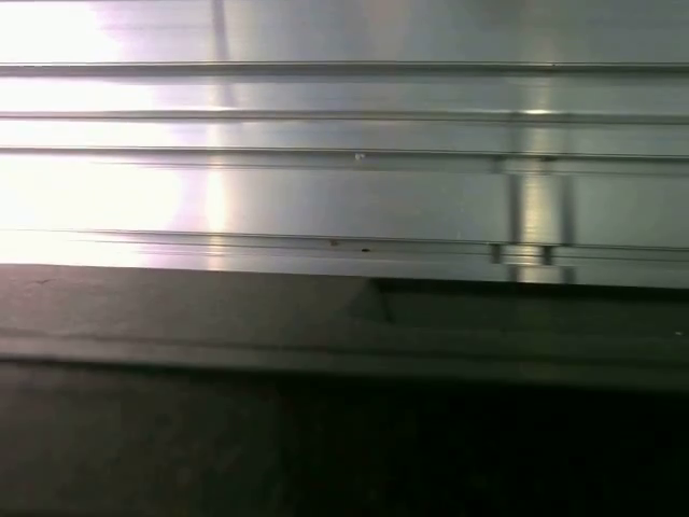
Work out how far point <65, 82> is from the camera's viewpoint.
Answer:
21.2cm
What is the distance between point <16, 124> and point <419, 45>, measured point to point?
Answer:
20.6cm
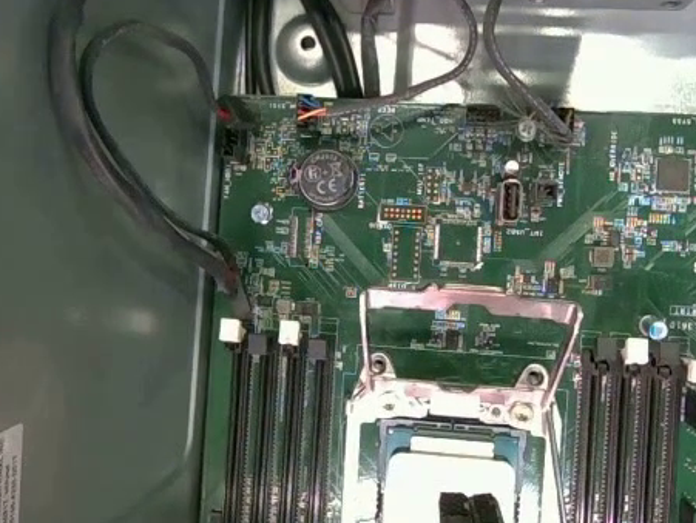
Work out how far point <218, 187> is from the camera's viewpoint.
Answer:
23.0cm
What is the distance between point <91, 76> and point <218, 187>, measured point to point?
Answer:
9.6cm
